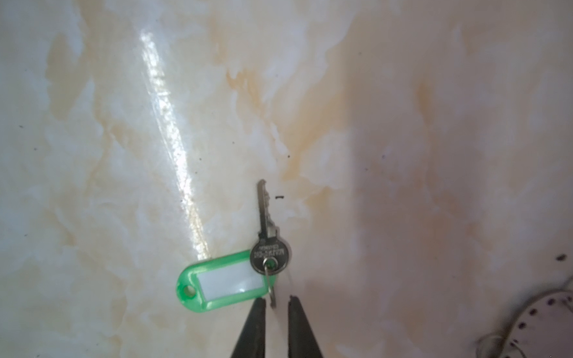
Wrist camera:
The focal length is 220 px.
The camera sees the spot at x=470, y=197 at a depth of 104 mm.
The distance from the camera to the green tag at x=226, y=283 is 104 mm.
The camera is separated from the spot at x=366, y=267 by 108 mm.
Judging by eye, the spot at x=429, y=323 is 117 mm from the camera.
In this image, the depth of the spot at x=171, y=326 is roughly 108 mm.
The z-distance from the camera to the spot at x=424, y=293 is 113 mm.
The range from the camera to the spot at x=270, y=66 is 87 mm.
